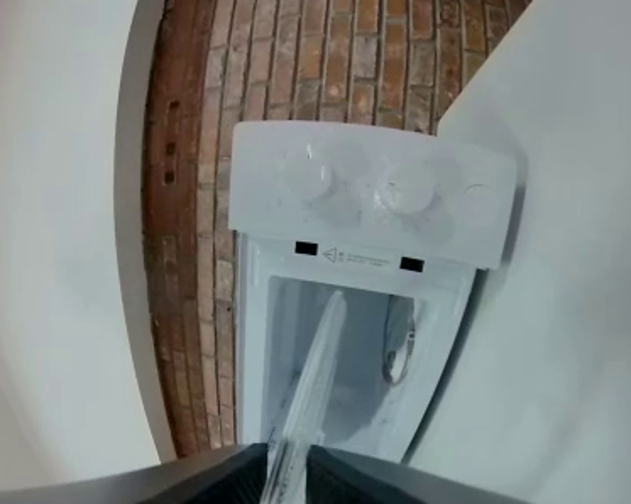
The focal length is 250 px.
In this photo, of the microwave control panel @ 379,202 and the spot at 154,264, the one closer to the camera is the microwave control panel @ 379,202.
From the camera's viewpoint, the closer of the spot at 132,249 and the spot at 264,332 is the spot at 264,332.
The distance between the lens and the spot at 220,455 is 2.8 inches.
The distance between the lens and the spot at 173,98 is 23.8 inches.
